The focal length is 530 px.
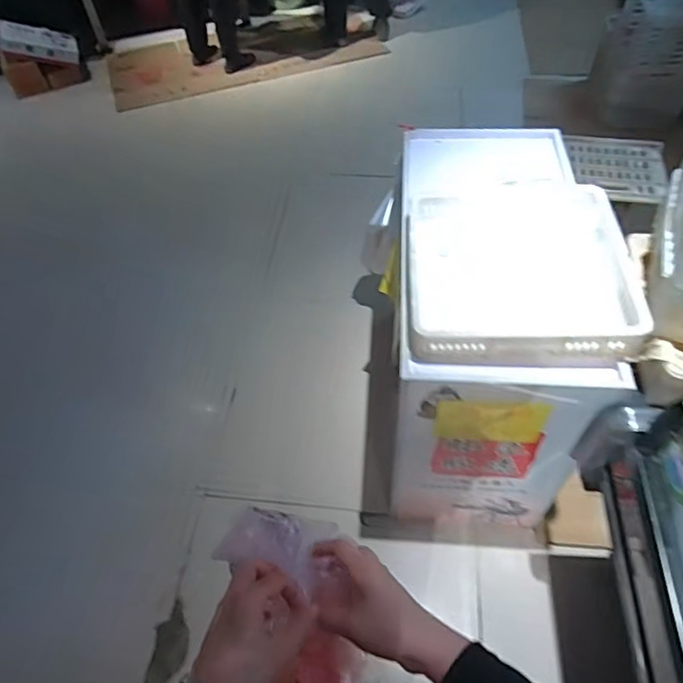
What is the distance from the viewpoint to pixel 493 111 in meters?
2.610

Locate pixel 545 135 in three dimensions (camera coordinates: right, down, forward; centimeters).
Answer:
(52.3, -52.7, 137.1)

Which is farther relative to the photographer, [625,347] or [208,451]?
[208,451]

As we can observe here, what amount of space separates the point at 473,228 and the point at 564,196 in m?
0.201

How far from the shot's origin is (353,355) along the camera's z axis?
6.075 feet

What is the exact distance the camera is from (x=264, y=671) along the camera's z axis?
1.376ft

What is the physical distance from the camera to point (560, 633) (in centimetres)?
131.0

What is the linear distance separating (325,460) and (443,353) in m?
0.785

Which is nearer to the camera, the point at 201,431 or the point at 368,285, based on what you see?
the point at 201,431

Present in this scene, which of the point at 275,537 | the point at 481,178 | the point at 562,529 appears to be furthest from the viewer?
the point at 562,529

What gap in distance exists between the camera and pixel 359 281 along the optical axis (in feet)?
6.587

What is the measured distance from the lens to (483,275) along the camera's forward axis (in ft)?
3.599

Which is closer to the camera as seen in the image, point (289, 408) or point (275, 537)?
point (275, 537)

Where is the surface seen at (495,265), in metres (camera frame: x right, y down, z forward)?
(0.319, -0.157, 1.108)

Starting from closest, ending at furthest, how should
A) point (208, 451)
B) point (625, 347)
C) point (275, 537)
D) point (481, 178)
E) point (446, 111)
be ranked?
point (275, 537), point (625, 347), point (481, 178), point (208, 451), point (446, 111)

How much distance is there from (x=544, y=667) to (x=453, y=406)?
74.4cm

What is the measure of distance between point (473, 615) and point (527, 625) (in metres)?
0.132

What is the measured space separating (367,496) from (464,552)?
30.4 cm

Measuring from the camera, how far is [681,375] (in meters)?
1.220

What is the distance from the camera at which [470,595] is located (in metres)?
1.373

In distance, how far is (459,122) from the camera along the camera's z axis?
264.9 centimetres

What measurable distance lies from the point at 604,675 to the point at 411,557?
19.77 inches

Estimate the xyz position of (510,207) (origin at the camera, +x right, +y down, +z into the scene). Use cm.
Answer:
(36.6, -29.1, 115.7)
